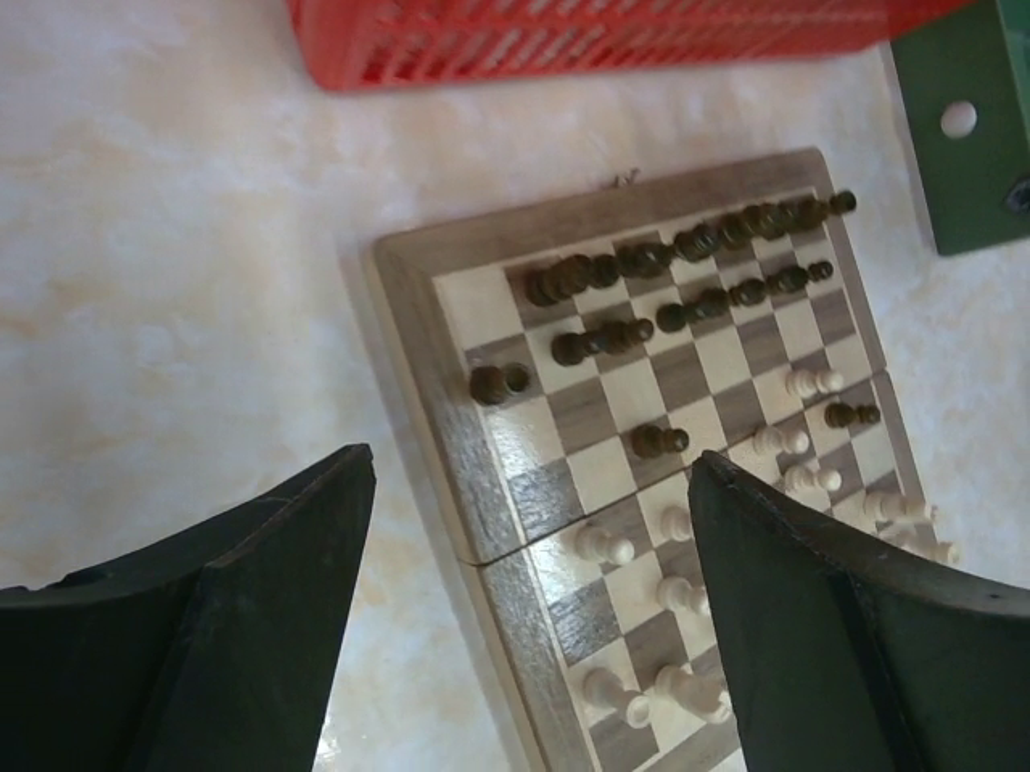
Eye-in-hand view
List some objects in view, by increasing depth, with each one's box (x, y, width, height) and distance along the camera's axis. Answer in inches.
red plastic basket: [288, 0, 681, 90]; 9.1 in
dark brown chess piece: [526, 254, 65, 53]; 10.3 in
dark brown chess piece: [468, 363, 63, 42]; 10.4 in
dark brown chess piece: [674, 224, 45, 38]; 10.8 in
white chess piece: [575, 524, 61, 42]; 10.9 in
white chess piece: [583, 669, 67, 60]; 11.0 in
white chess piece: [655, 666, 77, 58]; 11.0 in
wooden chessboard: [372, 150, 549, 620]; 11.1 in
dark brown chess piece: [589, 254, 32, 36]; 11.4 in
white chess piece: [657, 576, 54, 40]; 11.6 in
dark brown chess piece: [629, 425, 60, 33]; 11.6 in
dark brown chess piece: [729, 278, 39, 29]; 12.2 in
white chess piece: [753, 426, 58, 29]; 12.8 in
white chess piece: [784, 465, 59, 29]; 13.2 in
dark brown chess piece: [829, 190, 29, 27]; 13.4 in
white chess piece: [785, 370, 60, 29]; 13.5 in
dark brown chess piece: [824, 402, 58, 26]; 13.9 in
white chess piece: [863, 492, 75, 32]; 14.9 in
green box: [892, 0, 138, 256]; 16.5 in

